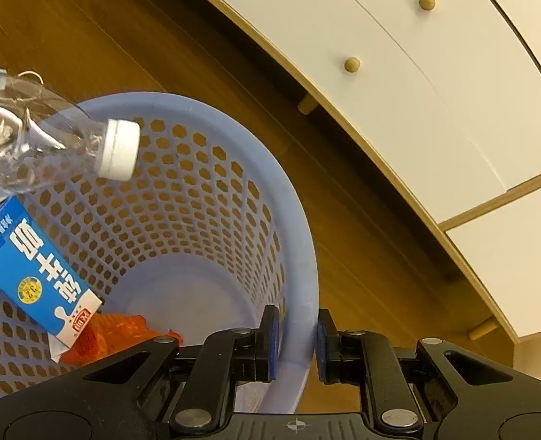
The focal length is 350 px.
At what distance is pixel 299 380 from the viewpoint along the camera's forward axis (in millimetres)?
111

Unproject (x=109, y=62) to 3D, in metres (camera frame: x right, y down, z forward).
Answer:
(-0.248, -0.237, 0.456)

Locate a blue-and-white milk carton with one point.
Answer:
[31, 276]

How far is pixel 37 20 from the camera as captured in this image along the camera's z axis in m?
0.410

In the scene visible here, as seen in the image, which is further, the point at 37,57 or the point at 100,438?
the point at 37,57

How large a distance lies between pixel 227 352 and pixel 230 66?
0.602 metres

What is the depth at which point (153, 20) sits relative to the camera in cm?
54.5

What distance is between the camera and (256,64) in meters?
0.640

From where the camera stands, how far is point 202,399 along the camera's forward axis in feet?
0.203

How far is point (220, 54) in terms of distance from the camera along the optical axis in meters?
0.597

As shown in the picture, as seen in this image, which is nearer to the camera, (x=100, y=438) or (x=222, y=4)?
(x=100, y=438)

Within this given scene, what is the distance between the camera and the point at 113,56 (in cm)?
46.4

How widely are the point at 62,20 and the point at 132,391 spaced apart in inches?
24.01

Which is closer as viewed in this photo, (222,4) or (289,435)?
(289,435)

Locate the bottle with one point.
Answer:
(15,147)

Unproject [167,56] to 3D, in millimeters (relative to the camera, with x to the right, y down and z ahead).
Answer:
(-176, -272, 524)

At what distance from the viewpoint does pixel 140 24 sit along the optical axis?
524mm

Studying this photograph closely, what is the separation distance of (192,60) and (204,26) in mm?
122

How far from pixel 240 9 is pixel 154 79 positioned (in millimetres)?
166
